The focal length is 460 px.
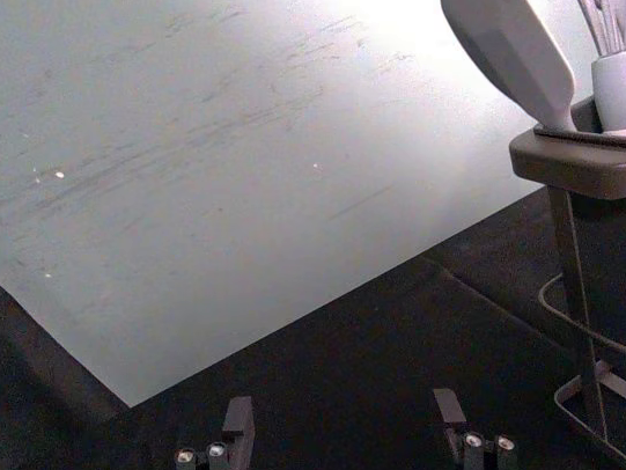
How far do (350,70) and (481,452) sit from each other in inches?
24.46

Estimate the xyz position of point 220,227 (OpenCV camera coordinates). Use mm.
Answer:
(-140, -12, 698)

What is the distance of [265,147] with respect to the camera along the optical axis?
0.677 m

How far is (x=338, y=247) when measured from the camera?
2.532 ft

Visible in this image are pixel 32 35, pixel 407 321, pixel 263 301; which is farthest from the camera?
pixel 263 301

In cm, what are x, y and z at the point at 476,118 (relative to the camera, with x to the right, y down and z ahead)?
(27.9, -19.9, 76.9)

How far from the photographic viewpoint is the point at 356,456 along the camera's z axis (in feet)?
0.944

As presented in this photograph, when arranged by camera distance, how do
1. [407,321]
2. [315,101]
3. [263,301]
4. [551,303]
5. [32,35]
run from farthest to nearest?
[263,301] > [315,101] > [32,35] > [407,321] > [551,303]

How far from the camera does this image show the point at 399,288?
1.389 feet

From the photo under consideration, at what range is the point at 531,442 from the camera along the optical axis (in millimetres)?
259

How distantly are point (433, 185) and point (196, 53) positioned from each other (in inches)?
17.17

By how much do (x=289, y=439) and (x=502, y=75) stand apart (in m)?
0.264

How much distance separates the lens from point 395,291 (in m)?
0.424

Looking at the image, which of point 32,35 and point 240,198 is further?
point 240,198

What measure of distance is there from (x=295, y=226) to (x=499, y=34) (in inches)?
22.48

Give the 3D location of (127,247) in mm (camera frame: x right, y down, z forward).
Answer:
(-269, 18, 668)

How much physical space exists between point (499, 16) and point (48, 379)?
0.645 m

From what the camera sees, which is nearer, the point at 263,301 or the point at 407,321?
the point at 407,321

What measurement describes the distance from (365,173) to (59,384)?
52.8cm

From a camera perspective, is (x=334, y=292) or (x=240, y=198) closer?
(x=240, y=198)

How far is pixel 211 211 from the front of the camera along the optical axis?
2.250 feet

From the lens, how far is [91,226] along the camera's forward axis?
0.644 metres

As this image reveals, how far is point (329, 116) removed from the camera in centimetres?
69.0
